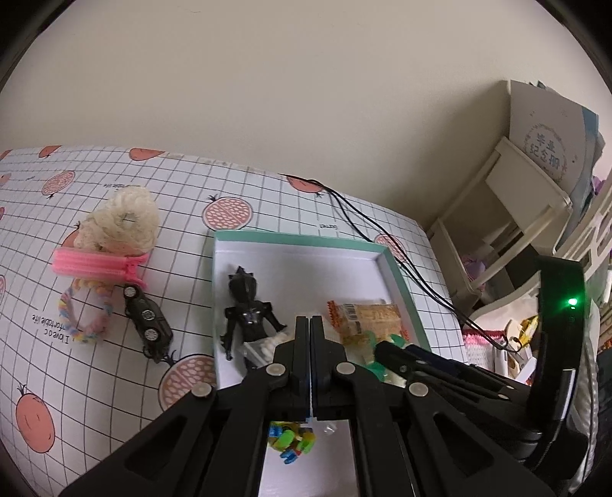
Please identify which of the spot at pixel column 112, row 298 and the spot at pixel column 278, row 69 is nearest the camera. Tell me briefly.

The nearer one is the spot at pixel column 112, row 298.

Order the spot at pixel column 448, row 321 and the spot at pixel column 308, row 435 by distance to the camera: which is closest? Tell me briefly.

The spot at pixel column 308, row 435 is nearer the lens.

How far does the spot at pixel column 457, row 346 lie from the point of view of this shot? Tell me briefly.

Estimated at 29.4 centimetres.

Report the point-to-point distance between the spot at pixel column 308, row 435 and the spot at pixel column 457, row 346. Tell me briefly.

Around 28.0 centimetres, point to point.

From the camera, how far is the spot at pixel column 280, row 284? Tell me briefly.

Looks like 24.9 centimetres.

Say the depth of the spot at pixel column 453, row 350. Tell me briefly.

It's 28.8 centimetres away.

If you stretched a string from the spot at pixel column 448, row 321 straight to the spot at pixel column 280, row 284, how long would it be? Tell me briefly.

Roughly 27.6 centimetres.

